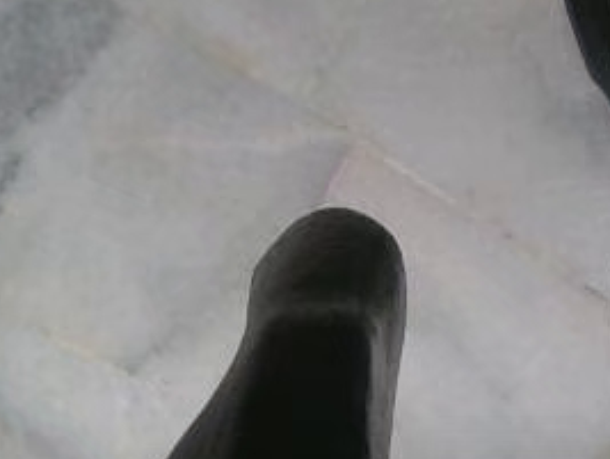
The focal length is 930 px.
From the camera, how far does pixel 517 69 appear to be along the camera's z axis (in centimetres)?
56.0

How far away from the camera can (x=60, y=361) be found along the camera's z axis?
0.689 metres

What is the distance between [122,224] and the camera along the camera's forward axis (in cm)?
64.9

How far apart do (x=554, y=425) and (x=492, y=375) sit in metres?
0.055

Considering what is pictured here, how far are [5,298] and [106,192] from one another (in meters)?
0.111

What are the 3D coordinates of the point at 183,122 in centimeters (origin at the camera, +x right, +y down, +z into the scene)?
(-7.6, -7.0, 61.8)

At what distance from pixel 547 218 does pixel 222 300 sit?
0.225 metres

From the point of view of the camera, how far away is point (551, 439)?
618mm

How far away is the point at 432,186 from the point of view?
59.2 cm

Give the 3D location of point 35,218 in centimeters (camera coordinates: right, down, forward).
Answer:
(-17.9, -0.8, 66.3)

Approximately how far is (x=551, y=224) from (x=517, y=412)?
13.3cm

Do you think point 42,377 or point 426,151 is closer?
point 426,151

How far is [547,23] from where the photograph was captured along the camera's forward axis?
0.548 meters

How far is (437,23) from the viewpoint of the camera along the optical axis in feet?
1.848

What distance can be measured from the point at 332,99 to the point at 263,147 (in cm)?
5.5

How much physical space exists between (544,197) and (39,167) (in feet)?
1.095

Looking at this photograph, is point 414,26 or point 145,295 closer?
point 414,26

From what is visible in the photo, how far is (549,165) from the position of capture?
1.872 ft

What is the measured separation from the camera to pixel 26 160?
0.653 m

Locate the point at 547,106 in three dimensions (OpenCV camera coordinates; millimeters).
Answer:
(149, -76, 561)
